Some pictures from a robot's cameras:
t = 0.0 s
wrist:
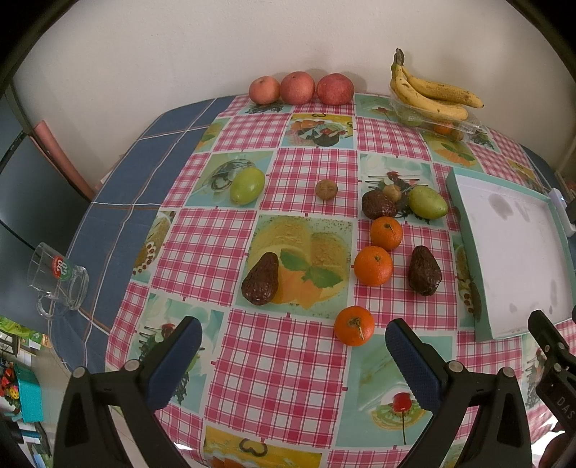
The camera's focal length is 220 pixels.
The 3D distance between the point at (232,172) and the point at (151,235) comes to 15.1 centimeters.
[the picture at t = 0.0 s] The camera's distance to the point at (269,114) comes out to 36.3 centimeters.
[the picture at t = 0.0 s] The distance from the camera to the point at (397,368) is 16.5 centimeters.
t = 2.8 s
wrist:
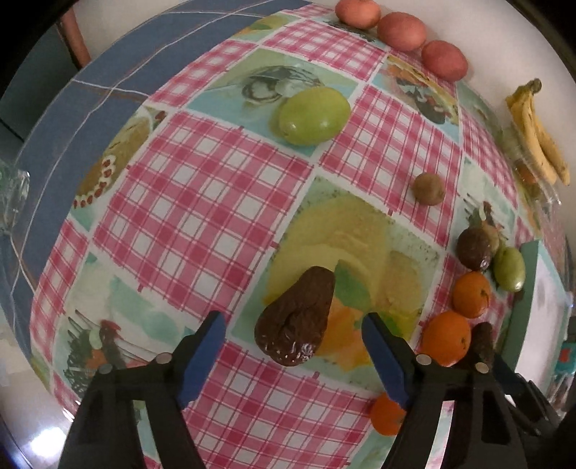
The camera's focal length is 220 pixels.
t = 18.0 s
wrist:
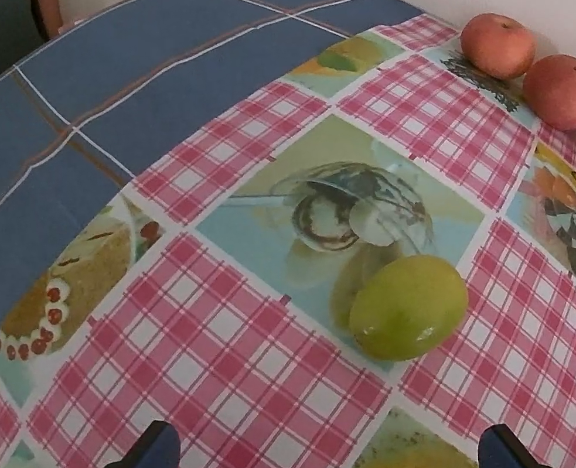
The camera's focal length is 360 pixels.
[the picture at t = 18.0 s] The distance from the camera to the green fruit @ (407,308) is 12.1 centimeters.
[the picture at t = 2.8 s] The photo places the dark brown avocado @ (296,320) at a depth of 9.5 centimeters.
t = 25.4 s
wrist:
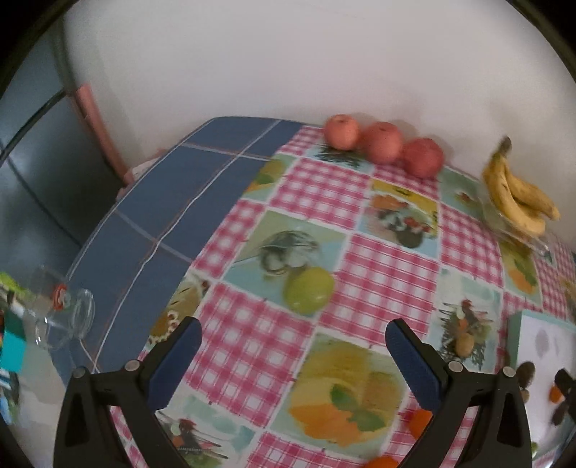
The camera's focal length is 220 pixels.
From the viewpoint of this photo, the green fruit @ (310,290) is 19.8 centimeters away.
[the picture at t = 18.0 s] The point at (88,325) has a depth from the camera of 13.8 centimeters.
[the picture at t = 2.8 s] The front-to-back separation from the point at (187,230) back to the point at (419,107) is 3.9 centimeters.
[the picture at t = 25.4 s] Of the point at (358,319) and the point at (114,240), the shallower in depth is the point at (358,319).
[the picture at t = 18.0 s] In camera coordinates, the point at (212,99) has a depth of 21.7 centimeters.
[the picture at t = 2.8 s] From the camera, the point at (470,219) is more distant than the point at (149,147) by 2.7 centimeters.
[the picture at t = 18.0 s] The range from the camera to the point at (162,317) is 14.2 centimeters.
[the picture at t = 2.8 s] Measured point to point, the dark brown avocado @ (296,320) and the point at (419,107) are 22.5 centimeters apart.
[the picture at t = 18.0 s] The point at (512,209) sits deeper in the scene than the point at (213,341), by 4.6 centimeters.
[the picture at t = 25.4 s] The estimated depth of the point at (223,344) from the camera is 20.3 centimeters.
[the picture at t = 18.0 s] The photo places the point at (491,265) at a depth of 16.5 centimeters.
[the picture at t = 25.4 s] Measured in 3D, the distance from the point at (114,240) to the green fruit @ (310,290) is 33.4 centimeters.
